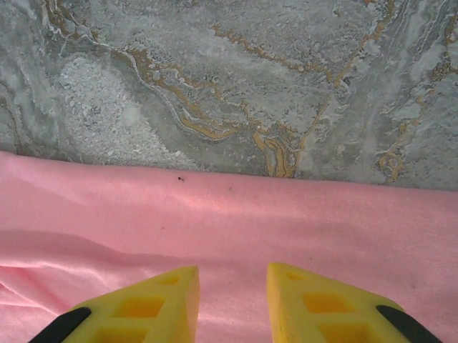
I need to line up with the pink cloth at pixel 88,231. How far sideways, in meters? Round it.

Left 0.09 meters

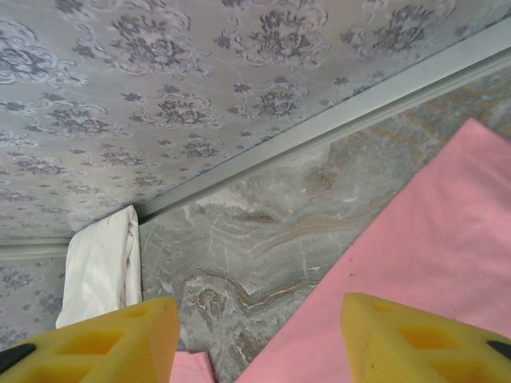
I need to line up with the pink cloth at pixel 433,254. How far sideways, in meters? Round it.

Right 0.13 meters

